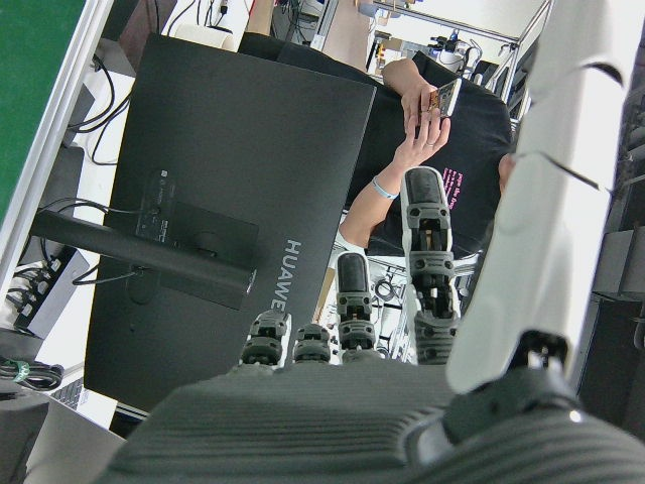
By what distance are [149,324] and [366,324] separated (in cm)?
52.0

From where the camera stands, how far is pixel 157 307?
0.653 m

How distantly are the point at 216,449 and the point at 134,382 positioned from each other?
686 mm

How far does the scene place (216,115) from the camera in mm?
609

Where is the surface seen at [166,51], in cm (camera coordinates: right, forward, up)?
(-20.6, 61.3, 25.4)

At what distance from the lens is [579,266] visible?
70 mm

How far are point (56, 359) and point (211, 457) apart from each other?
87.8 centimetres

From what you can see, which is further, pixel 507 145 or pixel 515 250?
pixel 507 145

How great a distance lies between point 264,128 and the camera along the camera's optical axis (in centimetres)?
60.1

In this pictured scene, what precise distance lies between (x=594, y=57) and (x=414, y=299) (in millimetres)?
114

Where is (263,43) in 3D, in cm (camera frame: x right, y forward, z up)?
(-15.6, 120.7, 52.0)

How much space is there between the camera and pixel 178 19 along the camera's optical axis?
883 mm

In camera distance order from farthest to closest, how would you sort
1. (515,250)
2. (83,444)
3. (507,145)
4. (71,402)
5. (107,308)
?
1. (507,145)
2. (71,402)
3. (83,444)
4. (107,308)
5. (515,250)

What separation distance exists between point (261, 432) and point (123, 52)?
2.219ft

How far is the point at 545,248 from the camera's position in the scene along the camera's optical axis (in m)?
0.070

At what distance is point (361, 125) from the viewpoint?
0.587m

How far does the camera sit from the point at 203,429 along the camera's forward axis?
8.1cm

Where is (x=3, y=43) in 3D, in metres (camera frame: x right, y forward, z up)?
(-0.141, 0.203, 0.088)

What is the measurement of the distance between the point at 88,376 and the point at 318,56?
91.3cm

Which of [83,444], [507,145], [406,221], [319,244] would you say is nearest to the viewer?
[406,221]

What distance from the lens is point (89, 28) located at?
9.73 inches

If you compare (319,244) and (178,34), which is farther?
(178,34)

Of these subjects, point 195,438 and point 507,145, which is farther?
point 507,145
